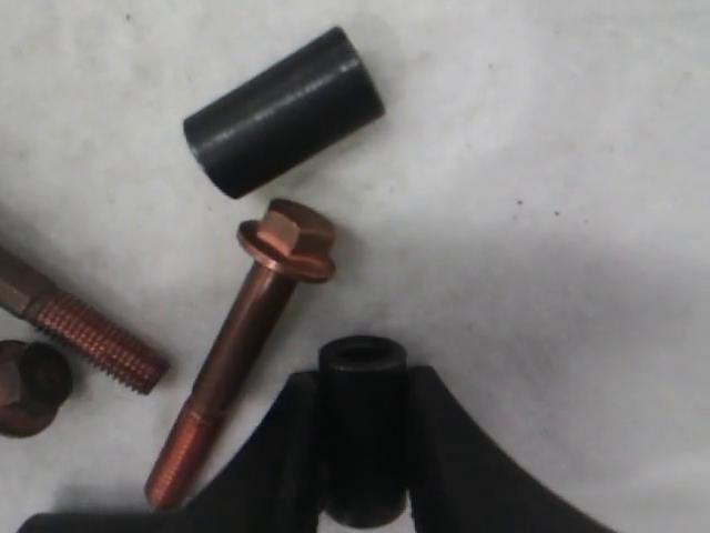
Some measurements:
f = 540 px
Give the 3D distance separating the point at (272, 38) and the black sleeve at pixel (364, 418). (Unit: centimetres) 7
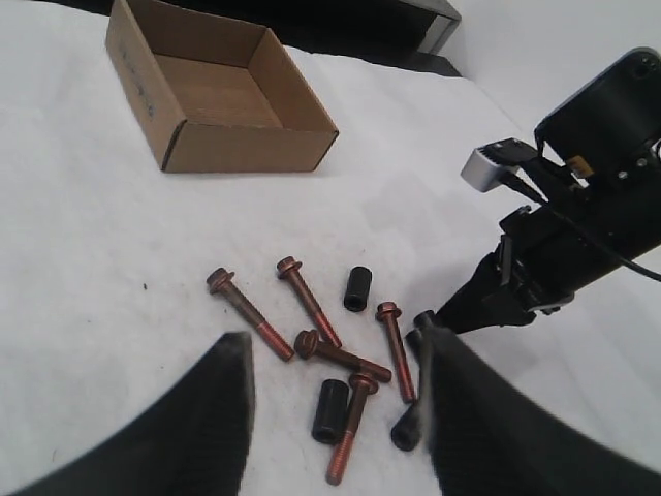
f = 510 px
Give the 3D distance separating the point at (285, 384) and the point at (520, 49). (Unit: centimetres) 67
